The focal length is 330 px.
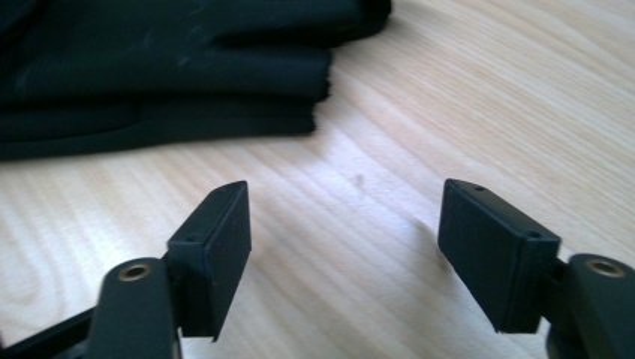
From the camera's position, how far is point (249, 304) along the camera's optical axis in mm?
103

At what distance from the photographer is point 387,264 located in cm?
10.8

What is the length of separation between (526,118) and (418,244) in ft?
0.240

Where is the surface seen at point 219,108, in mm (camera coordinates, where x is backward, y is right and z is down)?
(-127, -38, -28)

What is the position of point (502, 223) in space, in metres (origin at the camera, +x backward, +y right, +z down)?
(-0.068, 0.039, 0.009)

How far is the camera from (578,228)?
111mm

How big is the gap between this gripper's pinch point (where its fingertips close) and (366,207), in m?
0.010

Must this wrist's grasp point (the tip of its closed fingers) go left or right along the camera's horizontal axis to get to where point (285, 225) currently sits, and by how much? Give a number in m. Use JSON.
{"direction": "left", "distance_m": 0.020}

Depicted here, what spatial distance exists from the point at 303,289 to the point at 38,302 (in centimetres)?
8.6

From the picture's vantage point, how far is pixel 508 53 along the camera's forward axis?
5.90 inches

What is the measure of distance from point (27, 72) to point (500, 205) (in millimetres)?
155

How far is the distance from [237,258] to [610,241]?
122mm

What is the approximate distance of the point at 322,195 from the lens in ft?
0.392

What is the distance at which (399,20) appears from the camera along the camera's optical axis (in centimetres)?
16.2

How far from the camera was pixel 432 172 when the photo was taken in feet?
0.402

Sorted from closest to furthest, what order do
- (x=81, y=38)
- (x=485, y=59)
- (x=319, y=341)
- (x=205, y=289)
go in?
(x=205, y=289) < (x=319, y=341) < (x=81, y=38) < (x=485, y=59)

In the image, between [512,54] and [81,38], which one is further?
[512,54]

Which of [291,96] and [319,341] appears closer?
[319,341]

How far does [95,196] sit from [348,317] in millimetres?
102

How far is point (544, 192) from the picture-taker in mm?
118

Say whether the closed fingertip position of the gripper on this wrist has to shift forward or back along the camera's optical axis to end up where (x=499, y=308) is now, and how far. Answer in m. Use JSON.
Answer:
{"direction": "back", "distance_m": 0.043}

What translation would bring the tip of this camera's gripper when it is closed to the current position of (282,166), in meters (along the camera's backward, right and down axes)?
(-0.013, -0.022, -0.011)

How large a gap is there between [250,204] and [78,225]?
0.063 m

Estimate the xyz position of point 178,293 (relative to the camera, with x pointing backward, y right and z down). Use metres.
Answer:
(-0.062, -0.026, 0.022)

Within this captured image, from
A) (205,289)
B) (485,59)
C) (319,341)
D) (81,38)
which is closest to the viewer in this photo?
(205,289)

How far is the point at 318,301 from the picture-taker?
10.3cm

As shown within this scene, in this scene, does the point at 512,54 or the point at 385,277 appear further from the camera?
the point at 512,54
